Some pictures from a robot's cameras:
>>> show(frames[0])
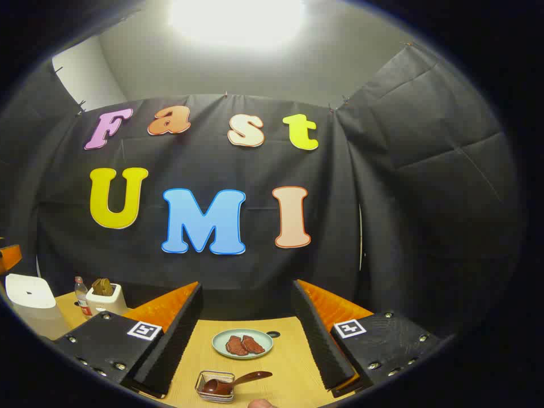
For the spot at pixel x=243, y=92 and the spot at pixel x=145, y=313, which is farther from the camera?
I think the spot at pixel x=243, y=92.

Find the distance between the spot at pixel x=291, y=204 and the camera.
About 84.4 cm from the camera.

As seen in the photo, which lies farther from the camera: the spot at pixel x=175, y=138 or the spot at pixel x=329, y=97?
The spot at pixel x=329, y=97.

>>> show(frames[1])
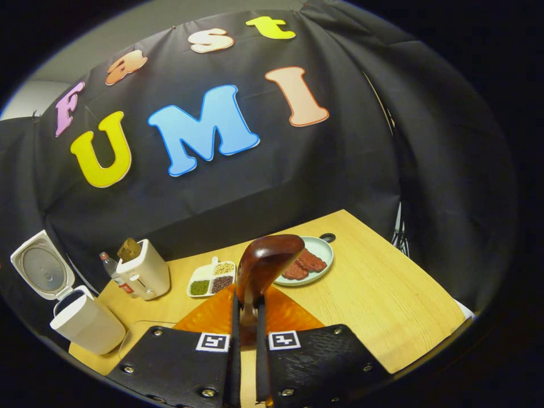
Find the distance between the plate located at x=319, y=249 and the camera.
52.9 cm from the camera.

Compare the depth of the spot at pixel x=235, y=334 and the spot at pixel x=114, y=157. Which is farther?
The spot at pixel x=114, y=157.

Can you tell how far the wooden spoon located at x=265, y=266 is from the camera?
Close to 8.5 cm.

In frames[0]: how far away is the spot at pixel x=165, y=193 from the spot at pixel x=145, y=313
Close to 74.9 cm.

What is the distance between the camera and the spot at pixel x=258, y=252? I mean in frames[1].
It's about 8.3 cm away.

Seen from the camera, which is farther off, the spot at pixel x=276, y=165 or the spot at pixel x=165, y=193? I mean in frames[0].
Looks like the spot at pixel x=276, y=165.

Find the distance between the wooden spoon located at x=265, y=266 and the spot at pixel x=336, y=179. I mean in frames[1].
68.7 cm or so.

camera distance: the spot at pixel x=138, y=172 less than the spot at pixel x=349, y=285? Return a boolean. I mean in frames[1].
false

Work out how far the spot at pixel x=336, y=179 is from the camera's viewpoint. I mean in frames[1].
The spot at pixel x=336, y=179 sits about 70.1 cm away.

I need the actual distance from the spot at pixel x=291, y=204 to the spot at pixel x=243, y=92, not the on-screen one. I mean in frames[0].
It comes to 205.7 cm.

